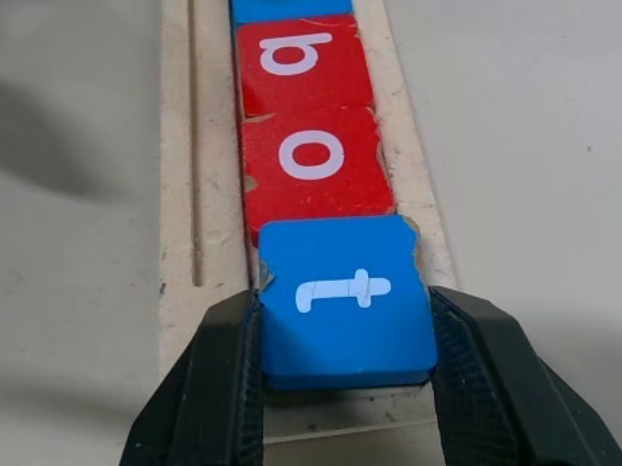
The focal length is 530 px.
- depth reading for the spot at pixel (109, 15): 153 mm.
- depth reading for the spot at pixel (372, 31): 146 mm.
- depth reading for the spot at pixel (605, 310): 109 mm.
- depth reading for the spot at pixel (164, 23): 148 mm.
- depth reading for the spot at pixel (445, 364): 84 mm.
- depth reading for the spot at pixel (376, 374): 85 mm.
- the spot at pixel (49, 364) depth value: 104 mm.
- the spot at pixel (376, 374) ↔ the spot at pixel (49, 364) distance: 67 mm.
